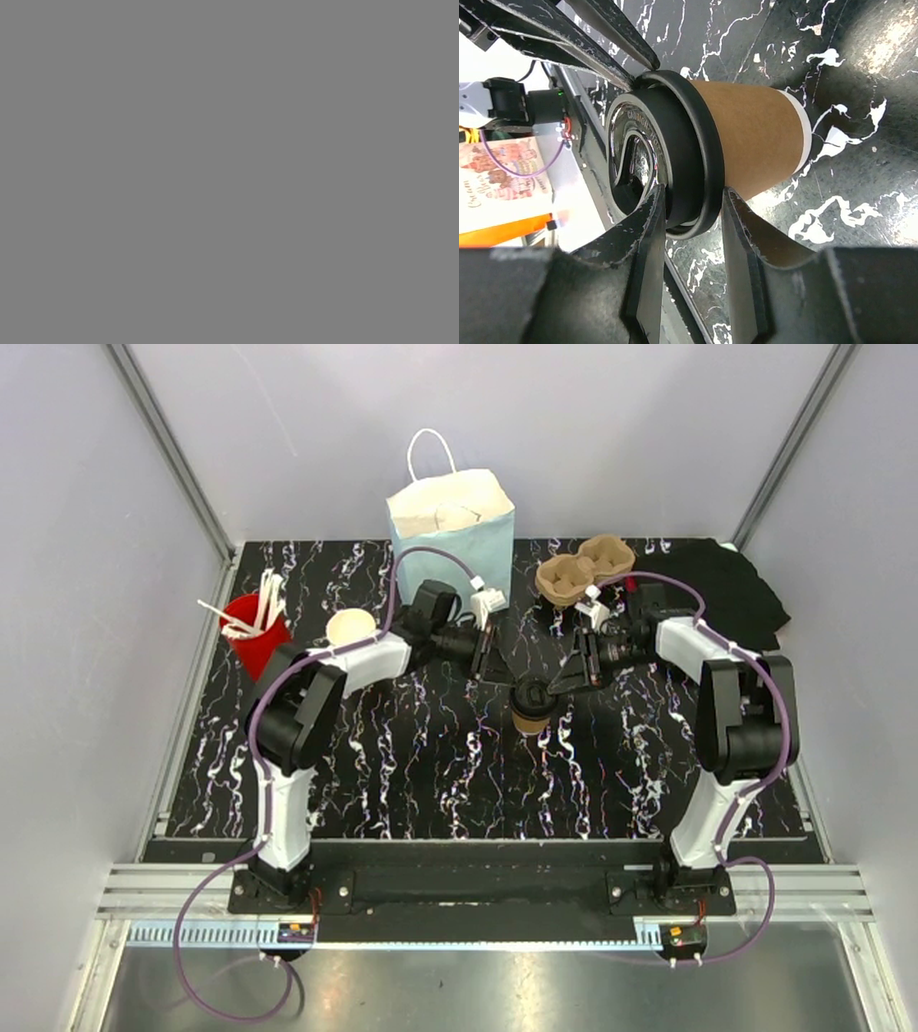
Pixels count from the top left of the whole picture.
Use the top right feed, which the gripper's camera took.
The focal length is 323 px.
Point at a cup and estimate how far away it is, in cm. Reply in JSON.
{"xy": [754, 135], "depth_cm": 16.0}
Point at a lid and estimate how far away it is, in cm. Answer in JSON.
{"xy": [681, 156], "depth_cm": 13.6}
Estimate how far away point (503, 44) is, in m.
0.792
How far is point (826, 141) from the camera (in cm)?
19.2
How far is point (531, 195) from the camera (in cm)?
85.7
